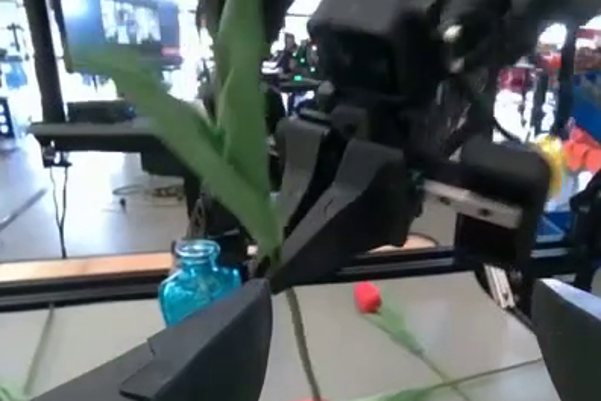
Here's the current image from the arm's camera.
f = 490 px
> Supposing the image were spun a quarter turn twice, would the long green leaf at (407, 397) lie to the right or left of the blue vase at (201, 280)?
left
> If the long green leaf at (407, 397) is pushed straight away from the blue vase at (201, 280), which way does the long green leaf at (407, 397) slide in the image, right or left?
right
